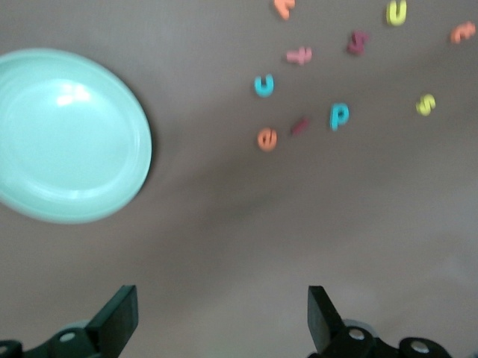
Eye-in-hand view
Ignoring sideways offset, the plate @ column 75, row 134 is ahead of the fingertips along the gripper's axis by 0.195 metres.
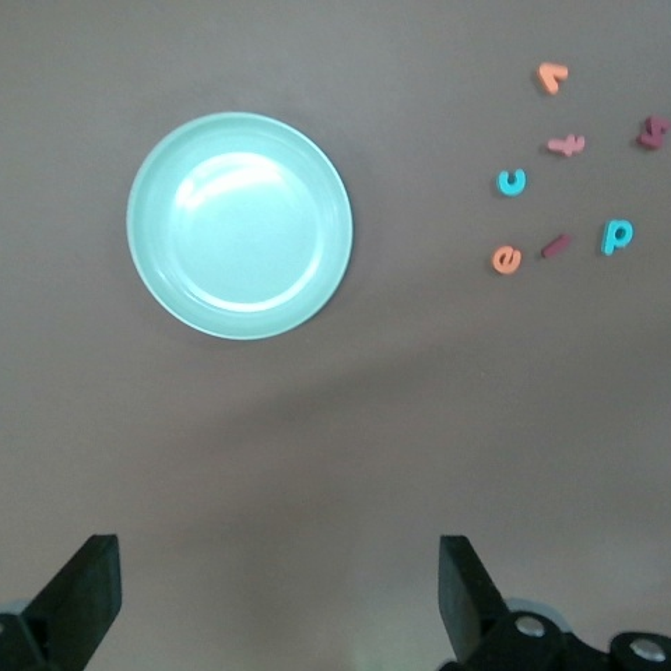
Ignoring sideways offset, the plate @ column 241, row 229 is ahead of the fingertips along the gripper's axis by 0.347 metres.
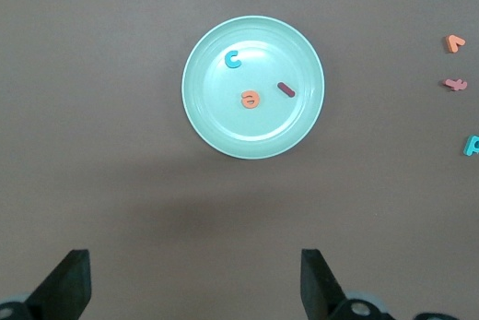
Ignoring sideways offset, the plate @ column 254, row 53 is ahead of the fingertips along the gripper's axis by 0.355 metres.
